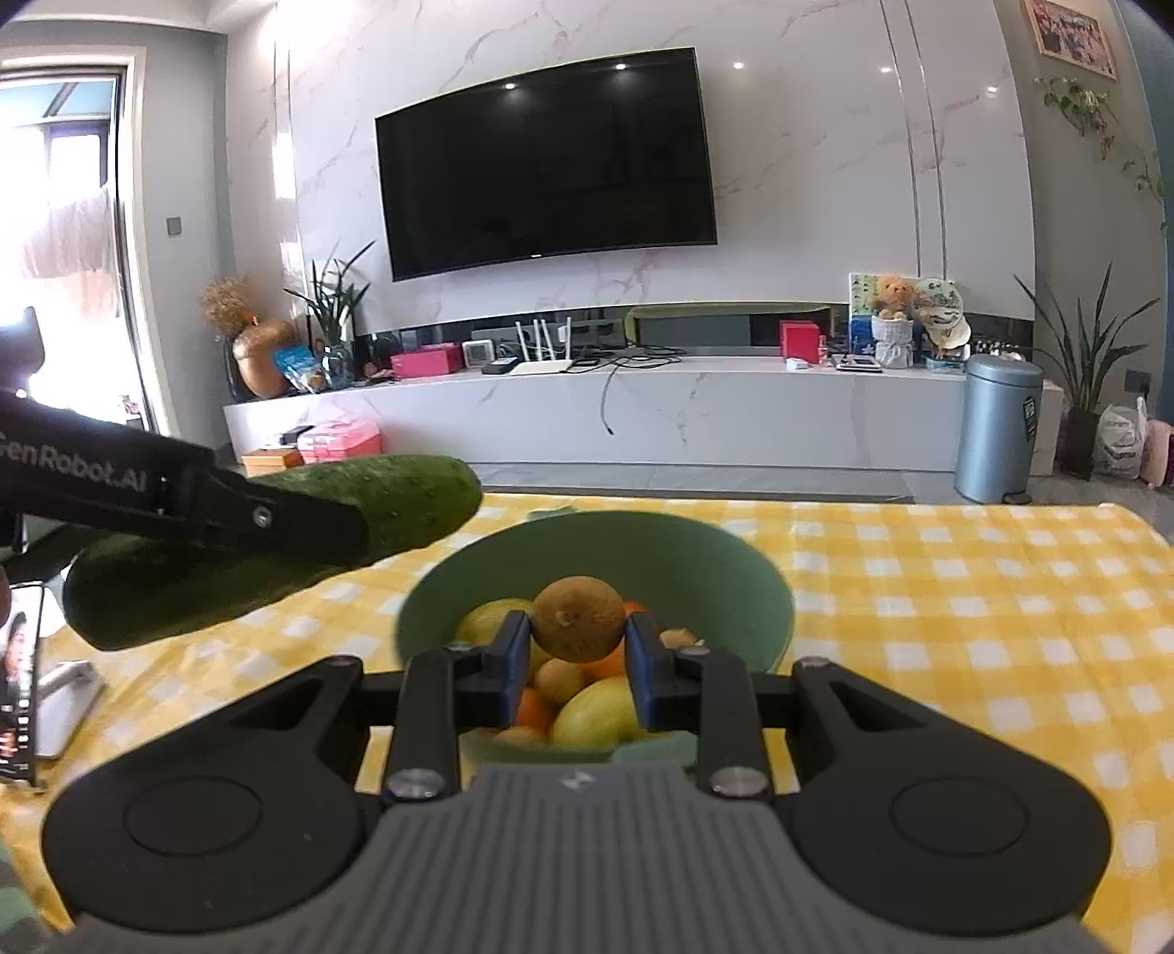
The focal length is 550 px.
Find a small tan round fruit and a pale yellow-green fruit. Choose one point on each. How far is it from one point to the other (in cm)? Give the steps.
Small tan round fruit: at (577, 614), depth ~ 13.7 cm
Pale yellow-green fruit: at (601, 717), depth ~ 21.5 cm
Offset across the image ~ 6.3 cm
Depth offset = 21.5 - 13.7 = 7.8 cm
Total distance = sqrt(offset across the image**2 + depth offset**2) = sqrt(6.3**2 + 7.8**2) = 10.0 cm
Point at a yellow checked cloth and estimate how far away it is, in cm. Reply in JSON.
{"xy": [1021, 621], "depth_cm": 29.2}
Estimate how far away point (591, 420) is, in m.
1.761
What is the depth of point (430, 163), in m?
1.693
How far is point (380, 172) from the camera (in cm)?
174.9
